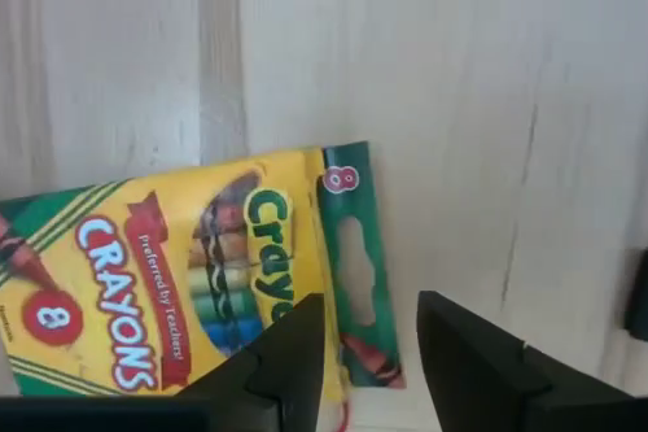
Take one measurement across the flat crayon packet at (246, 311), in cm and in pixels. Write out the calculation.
Real span ~ 11.1 cm
Edges: (8, 356), (386, 286)
Span in pixels = sqrt((386 - 8)**2 + (356 - 286)**2) = 384 px
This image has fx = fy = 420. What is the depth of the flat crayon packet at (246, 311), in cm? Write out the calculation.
Depth = focal length * real span / span in pixels = 420 * 11.1 / 384 = 12.1 cm
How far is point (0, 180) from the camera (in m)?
0.12
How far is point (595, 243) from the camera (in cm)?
11.9
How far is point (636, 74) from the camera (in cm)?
11.0
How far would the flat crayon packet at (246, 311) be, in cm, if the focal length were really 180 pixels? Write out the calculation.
Depth = focal length * real span / span in pixels = 180 * 11.1 / 384 = 5.2 cm
